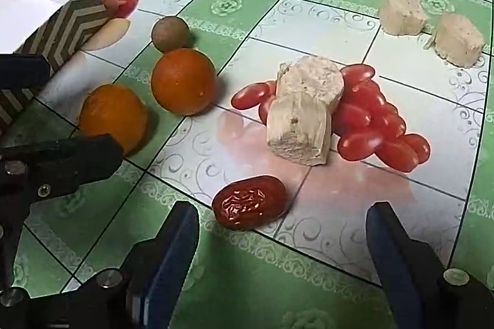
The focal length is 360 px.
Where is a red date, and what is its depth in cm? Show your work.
Position in the image: (249, 201)
Endpoints: (214, 213), (289, 193)
Apparent size = sqrt((289 - 214)**2 + (213 - 193)**2) = 78 px
Physical size ~ 2.9 cm
Depth = focal length * physical size / apparent size = 360 * 2.9 / 78 = 13.4 cm
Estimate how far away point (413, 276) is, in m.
0.071
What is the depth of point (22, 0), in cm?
26.1
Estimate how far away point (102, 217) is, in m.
0.142
